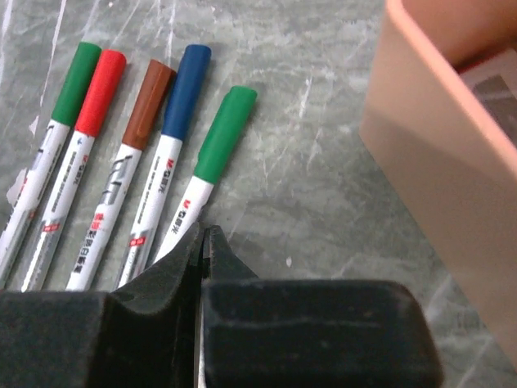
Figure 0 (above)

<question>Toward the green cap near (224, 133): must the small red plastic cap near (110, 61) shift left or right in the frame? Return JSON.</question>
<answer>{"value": "right"}</answer>
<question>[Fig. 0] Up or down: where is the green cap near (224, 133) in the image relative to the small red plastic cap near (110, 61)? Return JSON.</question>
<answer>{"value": "down"}</answer>
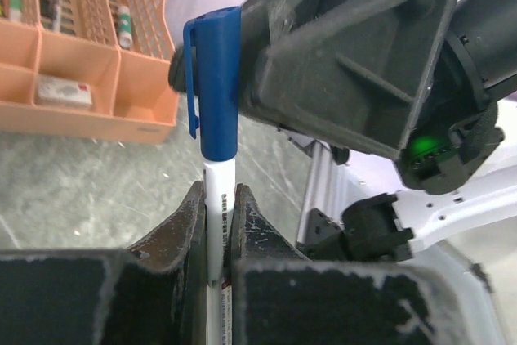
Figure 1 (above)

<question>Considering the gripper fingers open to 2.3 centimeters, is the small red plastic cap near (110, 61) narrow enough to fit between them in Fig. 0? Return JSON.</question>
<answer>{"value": true}</answer>
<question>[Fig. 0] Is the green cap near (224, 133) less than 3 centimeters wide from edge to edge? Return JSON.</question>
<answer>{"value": true}</answer>
